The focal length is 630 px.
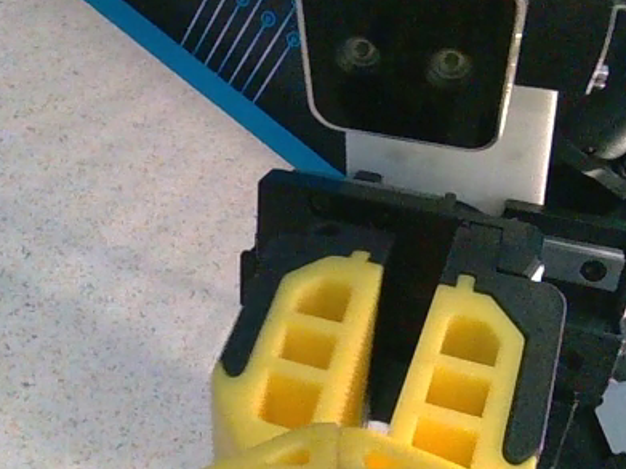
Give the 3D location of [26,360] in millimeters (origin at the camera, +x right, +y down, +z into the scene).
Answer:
(-180, 80, 396)

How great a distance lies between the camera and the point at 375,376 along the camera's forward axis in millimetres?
168

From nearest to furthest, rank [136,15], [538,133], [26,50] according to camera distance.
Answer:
[538,133], [26,50], [136,15]

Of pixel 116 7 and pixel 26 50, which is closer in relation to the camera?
pixel 26 50

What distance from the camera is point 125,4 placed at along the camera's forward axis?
2.467ft

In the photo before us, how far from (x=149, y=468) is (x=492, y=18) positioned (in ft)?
1.20

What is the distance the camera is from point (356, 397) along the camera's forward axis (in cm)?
12.8

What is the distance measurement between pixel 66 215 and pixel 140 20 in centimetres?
35.0

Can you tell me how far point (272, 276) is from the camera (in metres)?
0.13

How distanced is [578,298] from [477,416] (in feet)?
0.19

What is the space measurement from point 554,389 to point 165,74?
0.61 meters

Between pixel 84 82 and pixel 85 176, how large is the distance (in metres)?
0.13

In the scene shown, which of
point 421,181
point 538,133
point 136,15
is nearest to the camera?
point 538,133

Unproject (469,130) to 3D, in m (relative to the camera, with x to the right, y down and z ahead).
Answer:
(0.033, -0.022, 0.130)

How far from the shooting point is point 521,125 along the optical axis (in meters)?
0.14

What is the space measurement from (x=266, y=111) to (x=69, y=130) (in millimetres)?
272

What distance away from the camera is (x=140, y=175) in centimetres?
56.2

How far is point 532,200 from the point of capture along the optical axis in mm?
157

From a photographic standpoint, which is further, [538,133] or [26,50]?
[26,50]

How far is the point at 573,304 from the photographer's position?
0.507 ft

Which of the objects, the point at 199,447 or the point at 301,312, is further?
the point at 199,447

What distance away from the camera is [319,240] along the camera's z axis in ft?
0.46

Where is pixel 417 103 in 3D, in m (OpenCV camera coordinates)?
(0.022, -0.027, 0.129)
